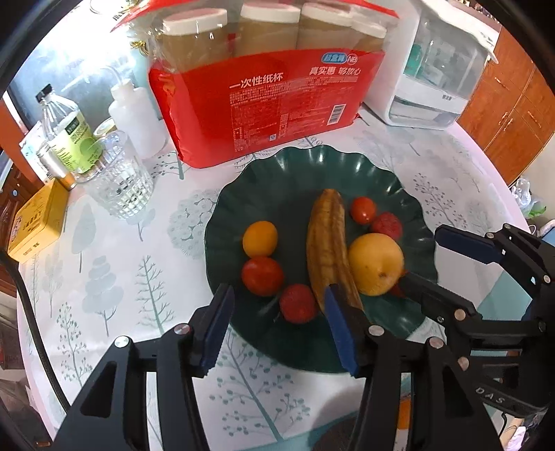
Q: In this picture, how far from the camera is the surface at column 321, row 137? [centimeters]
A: I'd estimate 28.9cm.
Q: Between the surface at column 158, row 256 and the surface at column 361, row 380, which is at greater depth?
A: The surface at column 158, row 256, by depth.
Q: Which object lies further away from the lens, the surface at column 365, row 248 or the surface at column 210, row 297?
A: The surface at column 210, row 297 is further.
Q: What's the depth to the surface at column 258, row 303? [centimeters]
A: I'd say 17.6cm.
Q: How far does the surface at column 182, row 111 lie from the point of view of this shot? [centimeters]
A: Roughly 16.4cm.
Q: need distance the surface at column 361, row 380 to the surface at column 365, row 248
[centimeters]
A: Close to 12.9cm.
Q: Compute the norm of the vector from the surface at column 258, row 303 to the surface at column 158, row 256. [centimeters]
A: About 12.3cm.
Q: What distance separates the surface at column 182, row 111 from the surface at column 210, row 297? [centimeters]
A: Looks like 18.0cm.
